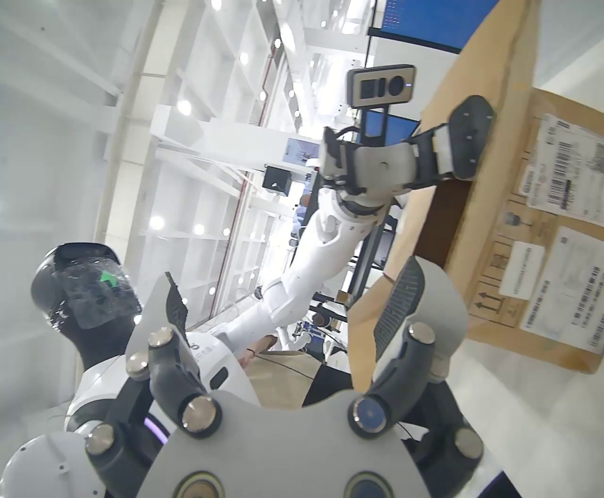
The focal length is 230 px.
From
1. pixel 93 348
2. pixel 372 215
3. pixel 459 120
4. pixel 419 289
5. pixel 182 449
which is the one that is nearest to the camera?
pixel 182 449

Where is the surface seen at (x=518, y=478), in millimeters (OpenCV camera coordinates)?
(255, 257, 219)

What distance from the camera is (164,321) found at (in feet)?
0.291

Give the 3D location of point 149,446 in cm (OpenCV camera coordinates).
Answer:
(-4.4, 6.0, 6.7)

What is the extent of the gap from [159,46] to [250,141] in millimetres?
2177

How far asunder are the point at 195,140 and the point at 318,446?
4876mm

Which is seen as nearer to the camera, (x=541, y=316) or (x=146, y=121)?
(x=541, y=316)

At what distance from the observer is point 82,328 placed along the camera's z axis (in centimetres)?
46.3

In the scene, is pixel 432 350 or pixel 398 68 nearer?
pixel 432 350

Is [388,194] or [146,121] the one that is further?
[146,121]

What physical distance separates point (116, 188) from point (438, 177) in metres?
4.873

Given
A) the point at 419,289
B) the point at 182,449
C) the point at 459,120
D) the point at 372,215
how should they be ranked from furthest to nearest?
the point at 372,215
the point at 459,120
the point at 419,289
the point at 182,449

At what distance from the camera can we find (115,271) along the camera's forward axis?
54.2 centimetres

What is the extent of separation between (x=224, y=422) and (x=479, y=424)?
43.3cm

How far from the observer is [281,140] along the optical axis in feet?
12.600

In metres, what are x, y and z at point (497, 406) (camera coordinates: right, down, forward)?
(0.279, 0.213, 0.289)

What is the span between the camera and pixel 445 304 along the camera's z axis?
78mm

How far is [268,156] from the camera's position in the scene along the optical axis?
3915mm

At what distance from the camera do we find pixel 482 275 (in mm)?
226

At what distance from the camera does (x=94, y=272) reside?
500 mm

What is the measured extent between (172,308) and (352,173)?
19.2cm

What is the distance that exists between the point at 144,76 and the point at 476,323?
17.287 ft

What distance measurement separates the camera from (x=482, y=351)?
354 mm
